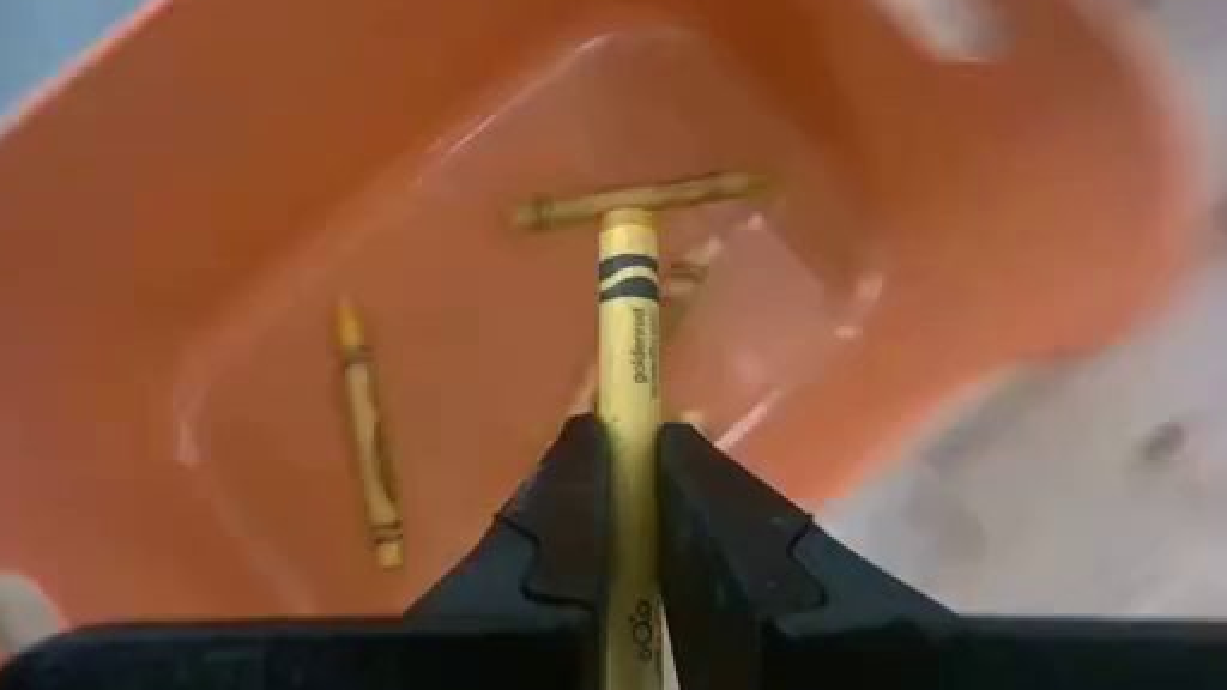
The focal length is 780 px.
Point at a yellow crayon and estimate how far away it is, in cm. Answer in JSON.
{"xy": [372, 456], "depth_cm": 26.5}
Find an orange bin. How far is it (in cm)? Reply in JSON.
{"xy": [442, 51], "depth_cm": 24.0}
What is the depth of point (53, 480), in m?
0.216
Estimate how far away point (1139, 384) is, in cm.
26.3
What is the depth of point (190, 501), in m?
0.263
